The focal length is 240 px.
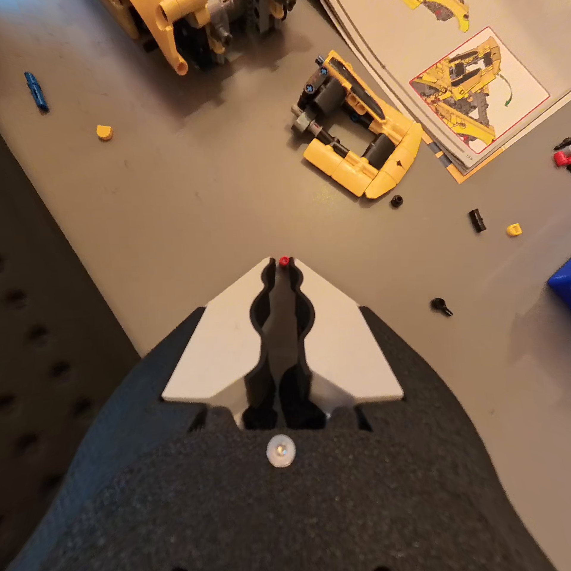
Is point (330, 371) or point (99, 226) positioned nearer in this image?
point (330, 371)

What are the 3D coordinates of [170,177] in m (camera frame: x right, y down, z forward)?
(-0.075, -0.071, 0.156)

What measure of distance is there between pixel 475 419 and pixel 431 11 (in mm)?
301

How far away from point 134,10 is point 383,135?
0.590 feet

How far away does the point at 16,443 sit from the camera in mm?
109

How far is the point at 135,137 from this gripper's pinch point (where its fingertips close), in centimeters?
12.7

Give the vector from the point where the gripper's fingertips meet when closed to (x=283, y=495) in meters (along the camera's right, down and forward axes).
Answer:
(0.000, 0.053, -0.109)

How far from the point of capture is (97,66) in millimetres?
160

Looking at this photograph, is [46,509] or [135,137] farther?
[135,137]

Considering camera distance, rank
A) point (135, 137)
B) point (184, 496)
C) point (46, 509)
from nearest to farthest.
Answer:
point (184, 496)
point (46, 509)
point (135, 137)

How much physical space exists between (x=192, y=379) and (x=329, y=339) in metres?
0.044

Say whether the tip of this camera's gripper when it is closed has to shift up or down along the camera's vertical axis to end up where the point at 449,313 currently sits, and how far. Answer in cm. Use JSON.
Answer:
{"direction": "down", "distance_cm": 3.3}

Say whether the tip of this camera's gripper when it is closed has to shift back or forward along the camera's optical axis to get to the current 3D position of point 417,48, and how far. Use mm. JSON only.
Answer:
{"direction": "forward", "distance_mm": 31}

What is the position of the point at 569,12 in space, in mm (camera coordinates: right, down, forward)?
(237, -227, 200)

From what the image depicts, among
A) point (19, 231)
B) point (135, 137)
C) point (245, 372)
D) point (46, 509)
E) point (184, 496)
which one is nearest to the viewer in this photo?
point (184, 496)

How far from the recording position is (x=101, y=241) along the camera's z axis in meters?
0.147

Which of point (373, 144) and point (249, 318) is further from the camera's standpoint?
point (373, 144)

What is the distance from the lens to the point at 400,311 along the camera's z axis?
6.26 inches

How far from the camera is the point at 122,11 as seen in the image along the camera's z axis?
149 mm

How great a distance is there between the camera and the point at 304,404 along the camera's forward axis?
0.477ft

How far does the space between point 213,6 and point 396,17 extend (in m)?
0.145

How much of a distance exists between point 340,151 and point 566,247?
180mm

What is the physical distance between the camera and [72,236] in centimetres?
14.6

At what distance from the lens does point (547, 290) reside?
0.557 ft

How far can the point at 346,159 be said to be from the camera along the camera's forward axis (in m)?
0.163

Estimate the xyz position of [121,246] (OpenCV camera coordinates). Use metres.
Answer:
(-0.101, -0.024, 0.148)

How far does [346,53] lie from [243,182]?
13.0 centimetres
